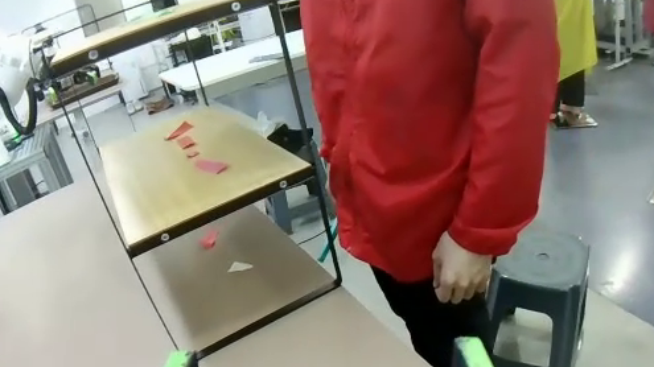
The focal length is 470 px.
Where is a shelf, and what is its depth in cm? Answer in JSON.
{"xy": [168, 192], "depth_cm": 50.8}
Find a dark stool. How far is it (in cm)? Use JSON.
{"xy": [538, 273], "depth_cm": 107.5}
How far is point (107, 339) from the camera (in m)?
0.564
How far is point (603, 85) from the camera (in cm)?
304.7
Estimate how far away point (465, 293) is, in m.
0.665
